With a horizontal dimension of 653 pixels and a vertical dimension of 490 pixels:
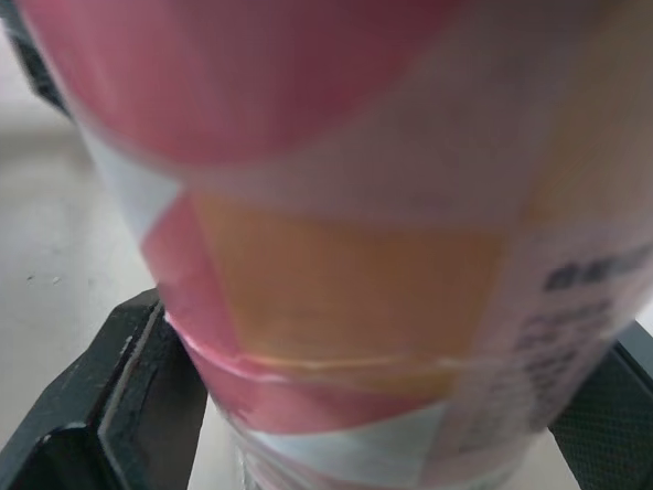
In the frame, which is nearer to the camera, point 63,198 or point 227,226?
point 227,226

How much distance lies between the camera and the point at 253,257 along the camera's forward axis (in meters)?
0.05

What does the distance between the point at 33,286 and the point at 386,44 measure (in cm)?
15.0

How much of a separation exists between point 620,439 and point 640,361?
0.49 inches

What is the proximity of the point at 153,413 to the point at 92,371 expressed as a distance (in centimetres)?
1.0

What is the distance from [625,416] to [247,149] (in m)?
0.07

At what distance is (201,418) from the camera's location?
75 mm

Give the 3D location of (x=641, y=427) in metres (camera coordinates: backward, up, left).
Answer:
(-0.060, -0.026, -0.044)

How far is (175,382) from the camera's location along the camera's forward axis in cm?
6.6

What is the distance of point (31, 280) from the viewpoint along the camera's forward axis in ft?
0.48

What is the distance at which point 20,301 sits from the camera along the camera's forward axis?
139 mm

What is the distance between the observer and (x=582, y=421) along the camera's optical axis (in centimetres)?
7.0

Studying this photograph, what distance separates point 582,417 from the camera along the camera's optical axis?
0.230ft

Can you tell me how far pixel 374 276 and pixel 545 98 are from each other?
1.46 inches

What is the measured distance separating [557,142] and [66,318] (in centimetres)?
13.9

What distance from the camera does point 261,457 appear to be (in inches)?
2.60

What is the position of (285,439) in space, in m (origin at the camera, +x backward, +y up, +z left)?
(-0.060, -0.027, 0.006)

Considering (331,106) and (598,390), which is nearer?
(331,106)

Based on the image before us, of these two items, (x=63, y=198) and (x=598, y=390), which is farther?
(x=63, y=198)

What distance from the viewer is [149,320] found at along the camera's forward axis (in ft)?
0.22

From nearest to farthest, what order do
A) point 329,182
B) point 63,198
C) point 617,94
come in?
point 329,182 → point 617,94 → point 63,198

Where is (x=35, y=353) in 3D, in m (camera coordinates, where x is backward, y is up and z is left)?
(-0.123, -0.031, 0.084)

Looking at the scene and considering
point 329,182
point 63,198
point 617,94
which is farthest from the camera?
point 63,198
